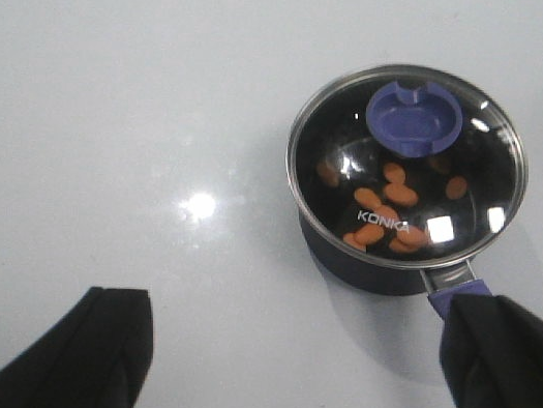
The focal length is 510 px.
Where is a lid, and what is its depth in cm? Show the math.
Pixel: (400, 198)
Opposite edges: (288, 166), (525, 166)
Size in the image = 525 − 288 = 237 px
True size ≈ 17.0 cm
Distance from the camera = focal length × true size / size in the image = 510 × 17.0 / 237 = 36.6 cm
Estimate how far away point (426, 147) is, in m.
0.325
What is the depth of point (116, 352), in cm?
8.3
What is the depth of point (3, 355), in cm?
41.5
